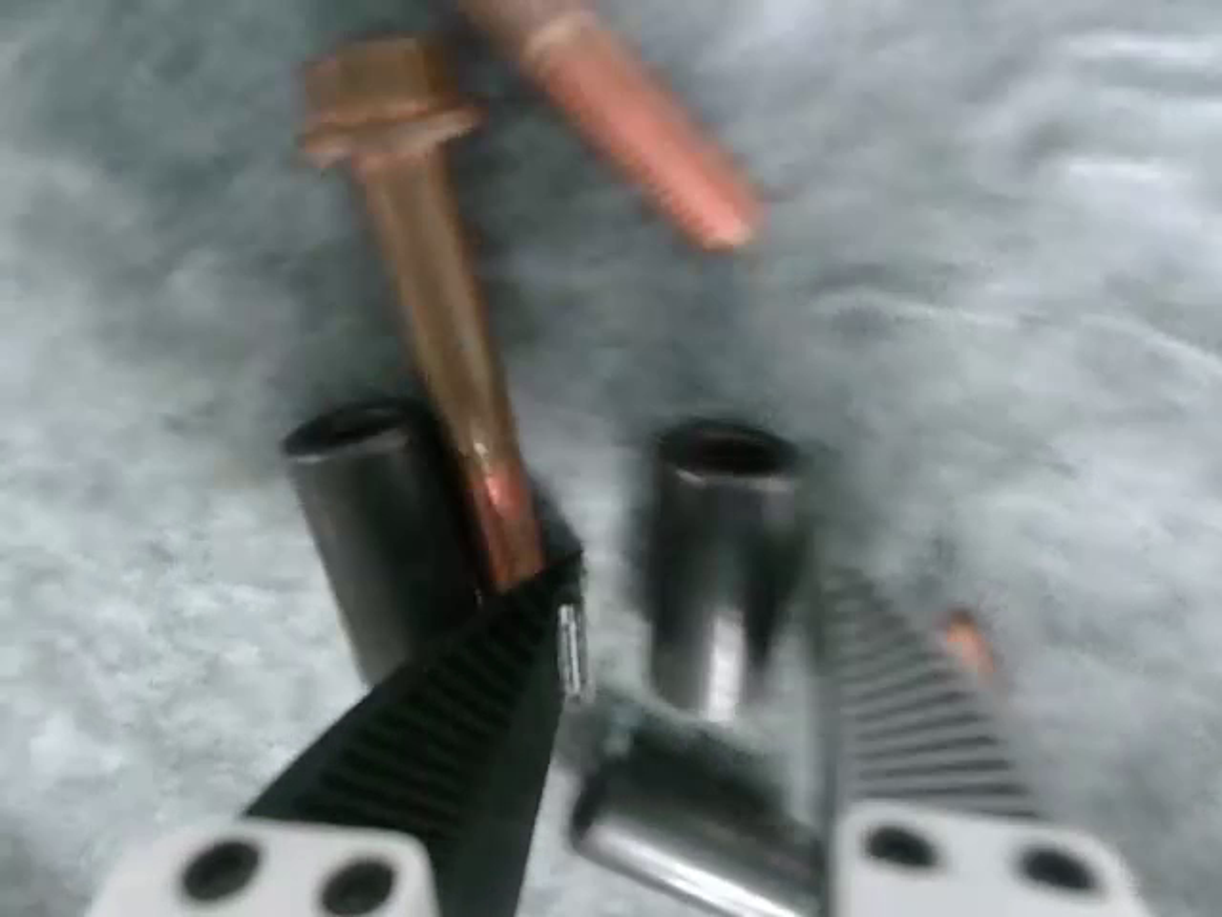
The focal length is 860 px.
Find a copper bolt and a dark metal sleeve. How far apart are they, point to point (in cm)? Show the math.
Copper bolt: pixel (592, 75), depth ≈ 9.1 cm
Dark metal sleeve: pixel (367, 463), depth ≈ 10.2 cm
Offset across the image ≈ 4.9 cm
Depth offset = 10.2 - 9.1 = 1.1 cm
Straight-line distance = sqrt(offset across the image^2 + depth offset^2) = sqrt(4.9^2 + 1.1^2) = 5.0 cm
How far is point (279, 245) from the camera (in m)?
0.10
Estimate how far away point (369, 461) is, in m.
0.10
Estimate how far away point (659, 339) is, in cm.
10.8
